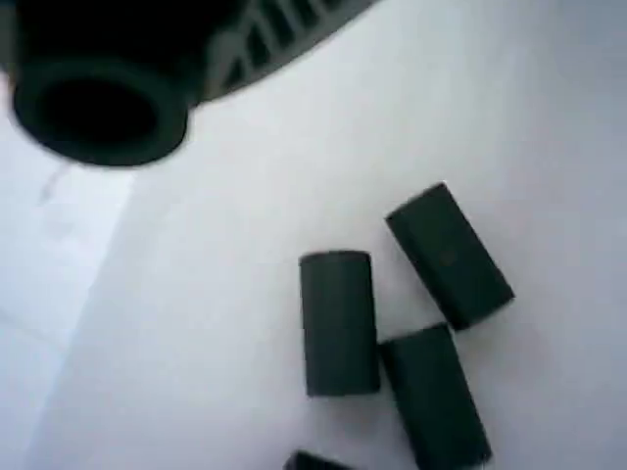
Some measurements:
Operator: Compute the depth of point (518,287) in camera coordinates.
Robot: 0.278 m
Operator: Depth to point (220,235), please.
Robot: 0.263 m
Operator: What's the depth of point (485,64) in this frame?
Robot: 0.260 m
